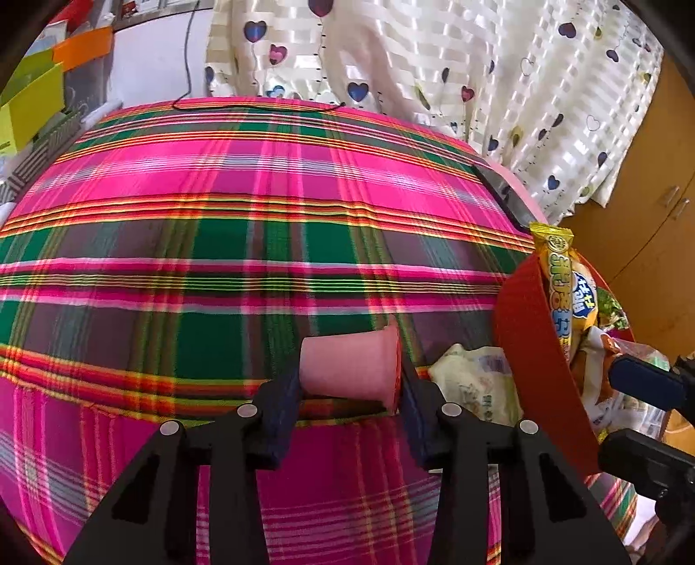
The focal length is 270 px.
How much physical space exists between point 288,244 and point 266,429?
12.6 centimetres

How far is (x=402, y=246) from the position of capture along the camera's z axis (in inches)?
7.97

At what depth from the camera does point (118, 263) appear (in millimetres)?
127

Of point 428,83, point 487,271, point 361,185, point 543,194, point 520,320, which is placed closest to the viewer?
point 520,320

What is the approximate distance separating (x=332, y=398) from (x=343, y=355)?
31mm

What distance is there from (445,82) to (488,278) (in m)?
0.529

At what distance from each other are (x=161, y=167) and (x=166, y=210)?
0.074 meters

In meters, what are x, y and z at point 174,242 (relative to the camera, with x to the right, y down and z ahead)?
(-0.114, -0.033, 0.149)

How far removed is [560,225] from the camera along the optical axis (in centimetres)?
74.9

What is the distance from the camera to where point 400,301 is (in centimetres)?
17.0

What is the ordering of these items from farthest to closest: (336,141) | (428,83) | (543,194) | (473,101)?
(543,194) → (473,101) → (428,83) → (336,141)

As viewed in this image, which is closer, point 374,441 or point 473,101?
point 374,441

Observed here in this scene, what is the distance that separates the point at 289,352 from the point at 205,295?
0.058m

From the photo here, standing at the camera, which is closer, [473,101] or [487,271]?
[487,271]

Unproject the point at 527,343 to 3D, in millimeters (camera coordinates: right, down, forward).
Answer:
(112, 32, 135)

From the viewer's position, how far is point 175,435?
5.9 cm

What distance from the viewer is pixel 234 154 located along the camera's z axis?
22.5 cm

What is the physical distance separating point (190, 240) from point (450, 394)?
18.1 cm

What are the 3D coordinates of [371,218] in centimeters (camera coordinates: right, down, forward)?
(2.1, -5.9, 21.2)

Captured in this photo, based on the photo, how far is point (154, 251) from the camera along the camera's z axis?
0.463ft

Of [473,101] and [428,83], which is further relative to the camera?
[473,101]

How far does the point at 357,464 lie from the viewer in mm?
106

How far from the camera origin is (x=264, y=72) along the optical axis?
1.150 feet
